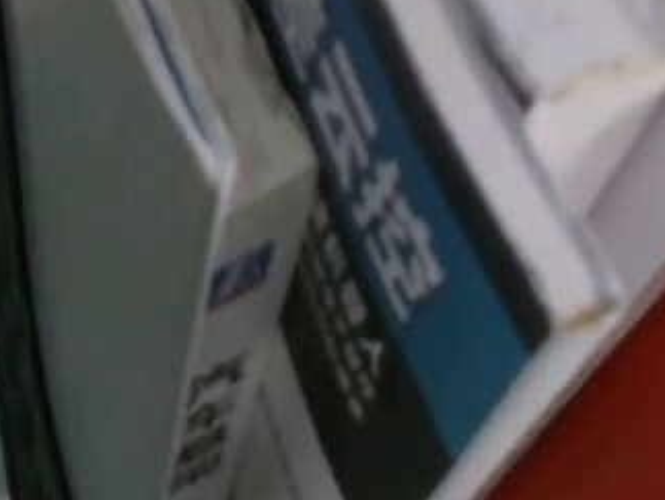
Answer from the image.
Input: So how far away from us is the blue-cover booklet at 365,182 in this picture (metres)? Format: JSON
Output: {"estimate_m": 0.105}
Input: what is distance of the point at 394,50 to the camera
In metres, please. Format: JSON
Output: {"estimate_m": 0.096}
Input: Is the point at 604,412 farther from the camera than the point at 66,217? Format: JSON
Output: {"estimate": false}
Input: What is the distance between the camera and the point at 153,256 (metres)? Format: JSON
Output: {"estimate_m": 0.143}
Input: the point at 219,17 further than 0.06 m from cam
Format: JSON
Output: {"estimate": true}
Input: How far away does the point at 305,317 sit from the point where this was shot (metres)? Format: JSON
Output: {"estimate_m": 0.127}
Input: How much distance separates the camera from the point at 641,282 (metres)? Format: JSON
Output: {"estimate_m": 0.114}
